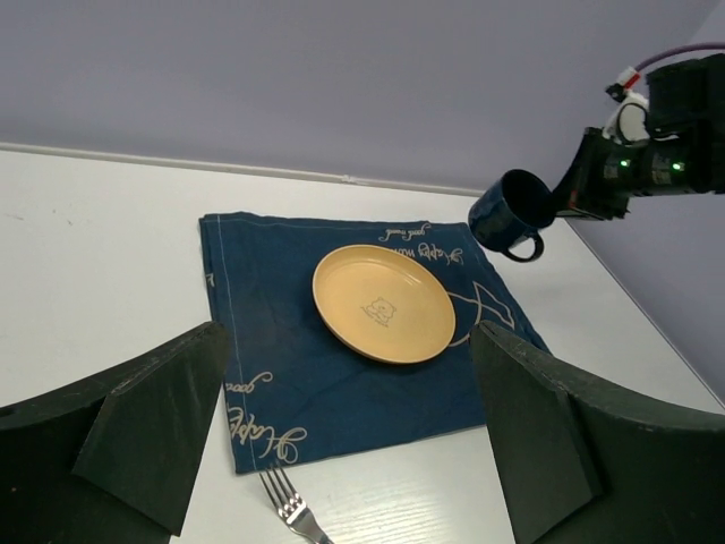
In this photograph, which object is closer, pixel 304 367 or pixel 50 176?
pixel 304 367

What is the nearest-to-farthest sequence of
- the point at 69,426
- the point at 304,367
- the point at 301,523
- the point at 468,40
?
the point at 69,426, the point at 301,523, the point at 304,367, the point at 468,40

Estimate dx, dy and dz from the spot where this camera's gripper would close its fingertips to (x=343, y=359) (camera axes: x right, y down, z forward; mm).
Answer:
(-20, 79, 372)

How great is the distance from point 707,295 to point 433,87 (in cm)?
60.0

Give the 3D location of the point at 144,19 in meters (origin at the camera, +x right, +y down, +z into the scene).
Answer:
(-0.277, -0.324, 0.549)

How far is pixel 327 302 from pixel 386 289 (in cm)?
9.8

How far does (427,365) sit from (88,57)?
585 mm

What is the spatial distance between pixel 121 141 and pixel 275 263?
12.22 inches

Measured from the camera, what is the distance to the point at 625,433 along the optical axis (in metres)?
0.062

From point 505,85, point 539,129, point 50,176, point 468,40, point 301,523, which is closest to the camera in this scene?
point 301,523

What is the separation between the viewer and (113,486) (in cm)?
8.4

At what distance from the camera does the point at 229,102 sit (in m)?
0.657

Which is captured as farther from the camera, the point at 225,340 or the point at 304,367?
the point at 304,367

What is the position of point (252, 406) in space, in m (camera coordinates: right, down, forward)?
(-0.114, 0.128, 0.444)

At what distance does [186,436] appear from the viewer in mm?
117

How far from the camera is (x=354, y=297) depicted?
0.594m

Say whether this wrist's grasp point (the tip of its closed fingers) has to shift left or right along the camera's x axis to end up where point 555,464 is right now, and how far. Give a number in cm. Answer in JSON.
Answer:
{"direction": "right", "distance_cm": 4.3}

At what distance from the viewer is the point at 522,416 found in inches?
4.07

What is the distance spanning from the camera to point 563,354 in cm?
66.0

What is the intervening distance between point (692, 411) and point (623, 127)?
1.707ft

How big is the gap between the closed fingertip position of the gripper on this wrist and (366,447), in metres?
0.345

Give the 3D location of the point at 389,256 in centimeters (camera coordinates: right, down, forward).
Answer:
(3.5, -3.2, 65.5)

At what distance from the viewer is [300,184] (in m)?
0.746

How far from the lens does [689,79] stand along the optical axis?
1.310 ft

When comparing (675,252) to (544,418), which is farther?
(675,252)

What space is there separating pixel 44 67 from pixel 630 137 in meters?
0.717

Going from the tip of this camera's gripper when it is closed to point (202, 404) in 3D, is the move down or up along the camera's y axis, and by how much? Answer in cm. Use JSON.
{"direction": "down", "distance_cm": 2.0}
